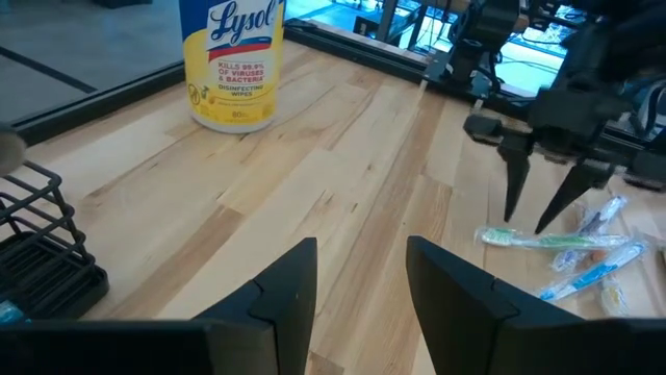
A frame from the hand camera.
pixel column 467, row 35 depth:
57 cm
pixel column 414, row 27 observed depth:
268 cm
pixel column 39, row 115 depth (from camera):
34 cm
pixel column 111, row 44 z-depth:
251 cm
pixel column 169, row 19 depth from viewpoint:
312 cm
3D dist pixel column 111, row 44 to pixel column 467, row 35:
285 cm
